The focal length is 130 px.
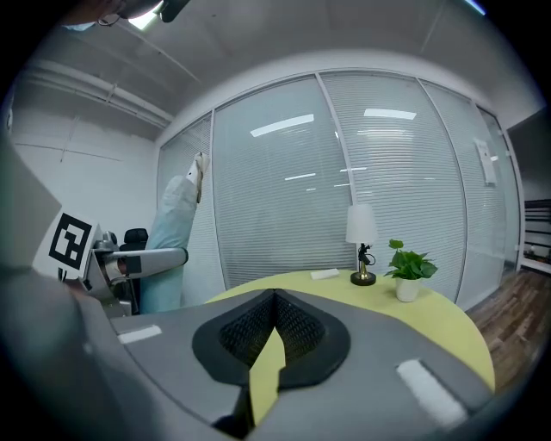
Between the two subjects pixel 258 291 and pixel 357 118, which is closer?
pixel 258 291

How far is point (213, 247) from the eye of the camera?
44.00 inches

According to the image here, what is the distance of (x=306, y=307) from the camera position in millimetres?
76

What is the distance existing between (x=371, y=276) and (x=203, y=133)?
1.856 metres

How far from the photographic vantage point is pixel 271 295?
101 mm

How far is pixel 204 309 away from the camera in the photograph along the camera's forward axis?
70 mm

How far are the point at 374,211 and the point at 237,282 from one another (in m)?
1.191

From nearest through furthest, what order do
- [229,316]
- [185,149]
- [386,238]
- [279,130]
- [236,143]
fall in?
[229,316] → [386,238] → [279,130] → [236,143] → [185,149]

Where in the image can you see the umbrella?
[176, 228]

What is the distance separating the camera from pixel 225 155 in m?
1.052

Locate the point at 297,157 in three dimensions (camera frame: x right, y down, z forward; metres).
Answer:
(0.154, -0.462, 0.874)

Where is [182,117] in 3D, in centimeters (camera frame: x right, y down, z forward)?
(-128.0, -141.8, 126.1)

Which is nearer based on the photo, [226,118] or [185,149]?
[226,118]

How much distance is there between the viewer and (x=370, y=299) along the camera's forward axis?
15.75 inches

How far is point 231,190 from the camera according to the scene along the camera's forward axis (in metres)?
1.041

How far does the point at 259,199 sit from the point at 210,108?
127.0cm

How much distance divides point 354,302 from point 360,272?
201mm

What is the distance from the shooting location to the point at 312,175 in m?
0.847
